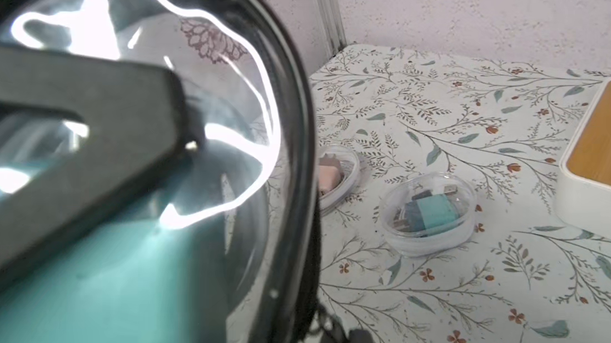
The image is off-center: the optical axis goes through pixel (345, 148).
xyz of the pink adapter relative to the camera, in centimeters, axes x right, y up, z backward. (-2.0, -3.8, -47.3)
